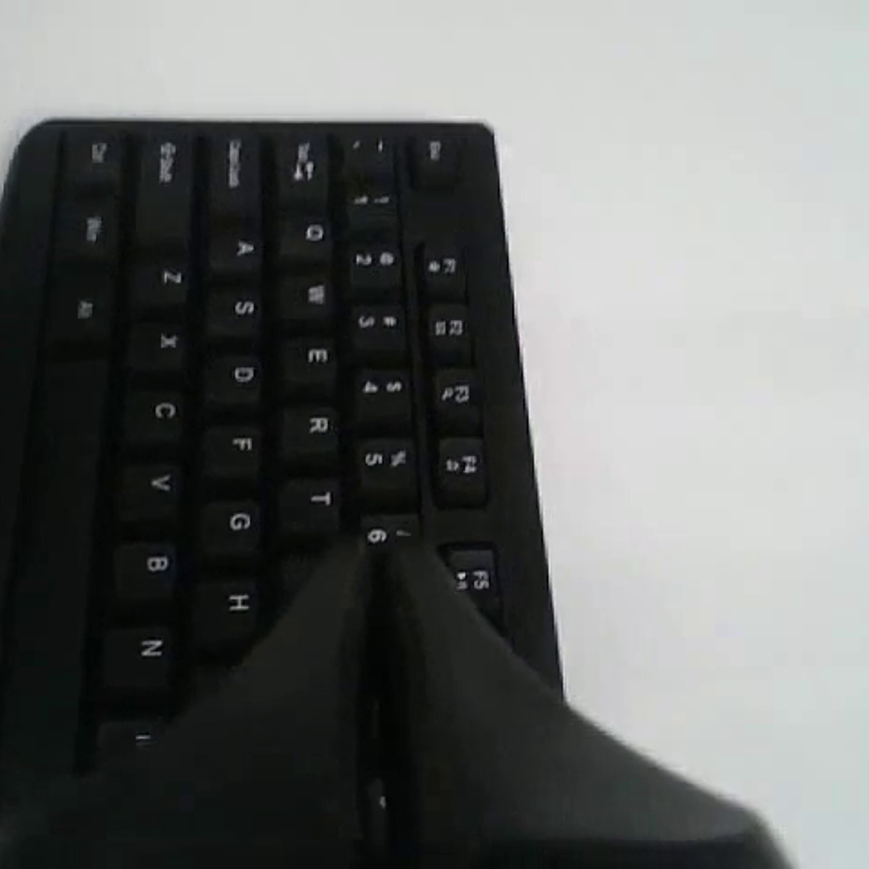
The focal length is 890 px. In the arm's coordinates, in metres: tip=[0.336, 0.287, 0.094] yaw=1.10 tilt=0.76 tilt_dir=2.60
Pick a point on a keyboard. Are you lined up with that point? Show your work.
Keyboard: pixel (245, 353)
Going straight down, the gripper lands at: (329, 705)
Gap right in the image ≈ -0.025 m
Gap up in the image ≈ 0.085 m
Image right, in the arm's axes = (cos(yaw), sin(yaw)) = (cos(1.10), sin(1.10)) = (0.454, 0.891)
Image up, in the arm's axes = (-sin(yaw), cos(yaw)) = (-0.891, 0.454)
Move = gap right × image right + gap up × image up = -0.025 × (0.454, 0.891) + 0.085 × (-0.891, 0.454) = (-0.087, 0.016) m
Goal = tip + move = (0.336, 0.287) + (-0.087, 0.016) = (0.249, 0.303) m
Length of the move = √((-0.087)² + 0.016²) = 0.088 m
Lined up (within 0.02 m)? 0.088 ≥ 0.02, so no
